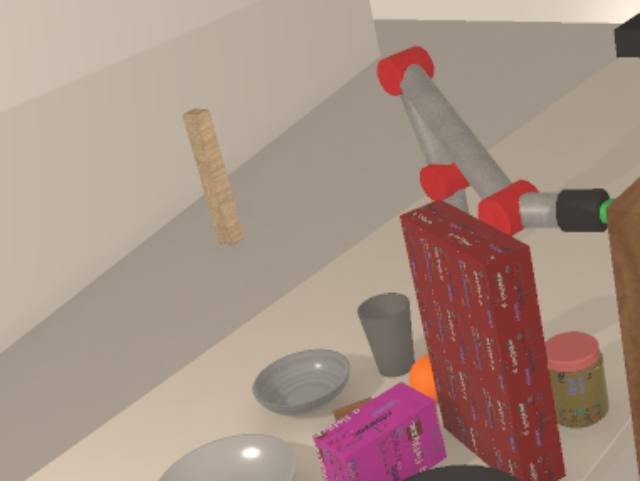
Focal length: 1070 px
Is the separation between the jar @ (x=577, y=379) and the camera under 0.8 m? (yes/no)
no
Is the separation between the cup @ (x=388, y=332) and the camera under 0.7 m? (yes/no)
no
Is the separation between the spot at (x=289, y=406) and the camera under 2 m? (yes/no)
yes
